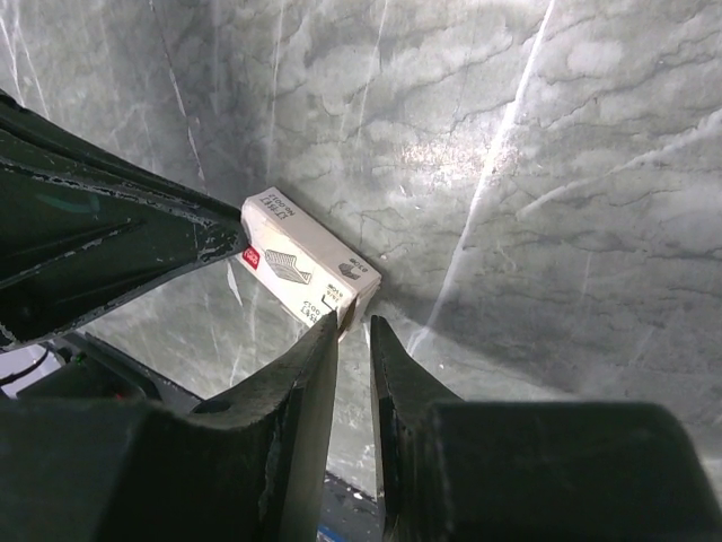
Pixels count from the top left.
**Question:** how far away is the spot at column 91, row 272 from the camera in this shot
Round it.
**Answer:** approximately 15 cm

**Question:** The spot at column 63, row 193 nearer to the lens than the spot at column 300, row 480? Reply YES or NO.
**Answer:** NO

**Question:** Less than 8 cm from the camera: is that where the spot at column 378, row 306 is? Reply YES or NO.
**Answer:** NO

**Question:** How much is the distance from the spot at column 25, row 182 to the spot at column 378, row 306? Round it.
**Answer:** approximately 12 cm

